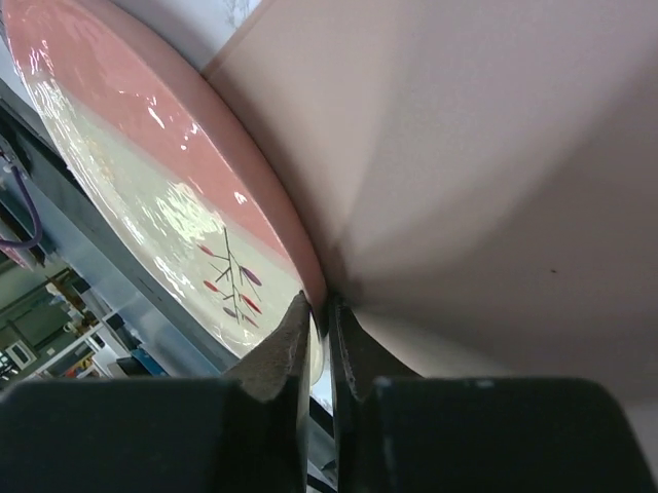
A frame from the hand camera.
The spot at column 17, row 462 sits 3.1 cm from the camera.
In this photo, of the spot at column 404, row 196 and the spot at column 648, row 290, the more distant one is the spot at column 404, row 196.
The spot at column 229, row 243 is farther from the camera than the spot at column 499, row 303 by 7.2 cm.
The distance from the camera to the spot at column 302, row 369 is 8.9 cm.
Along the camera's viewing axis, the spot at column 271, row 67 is 9.5 cm out.
